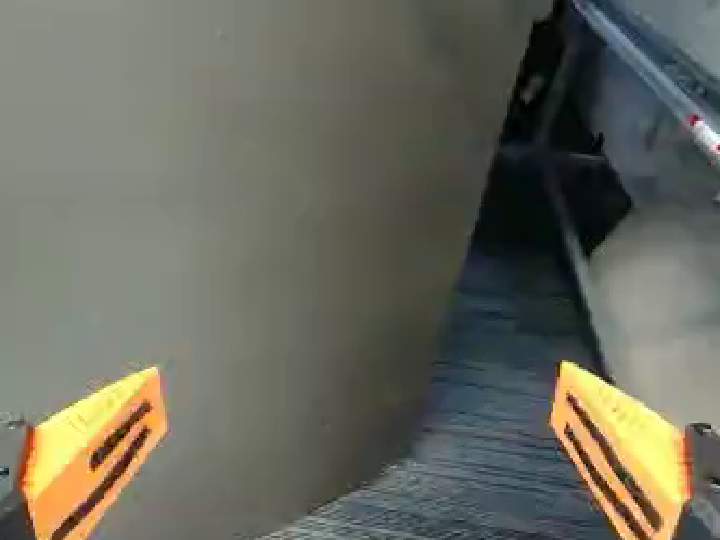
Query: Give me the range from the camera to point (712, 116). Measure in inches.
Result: 37.1
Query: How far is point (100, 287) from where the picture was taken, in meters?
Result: 0.467
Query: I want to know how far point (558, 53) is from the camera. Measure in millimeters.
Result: 2212
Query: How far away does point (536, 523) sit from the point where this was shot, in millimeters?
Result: 1057
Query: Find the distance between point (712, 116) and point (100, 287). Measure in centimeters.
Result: 103.4
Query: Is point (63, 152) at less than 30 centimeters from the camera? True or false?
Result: false
